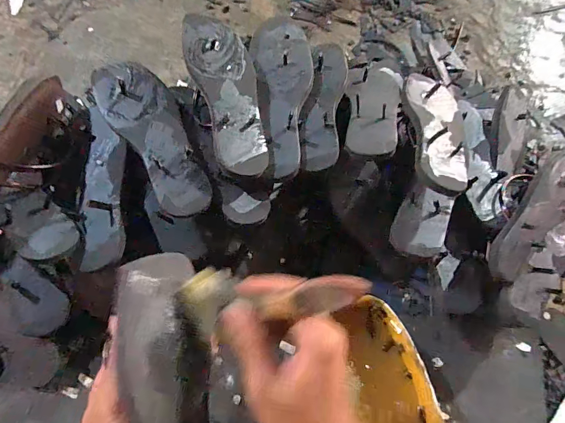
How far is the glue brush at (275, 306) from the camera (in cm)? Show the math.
Opposite edges: (188, 320), (370, 281)
Actual size across the line of sight ≈ 13.7 cm
Size in the image = √((370 - 188)² + (320 - 281)²) = 186 px
Focal length ≈ 360 px
Distance from the camera = focal length · actual size / size in the image = 360 · 13.7 / 186 = 26.5 cm
